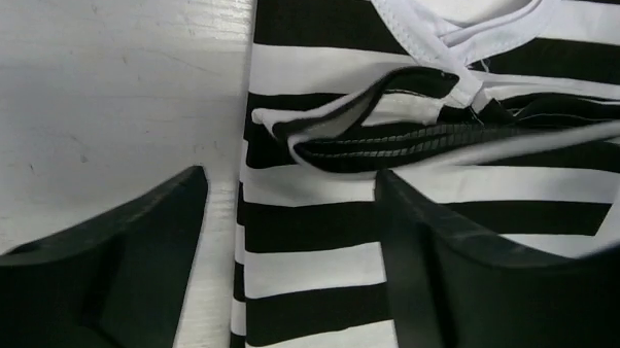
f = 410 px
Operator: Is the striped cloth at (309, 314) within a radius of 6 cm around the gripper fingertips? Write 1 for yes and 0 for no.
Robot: 0
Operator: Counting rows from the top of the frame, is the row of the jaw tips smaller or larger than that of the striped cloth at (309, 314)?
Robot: smaller
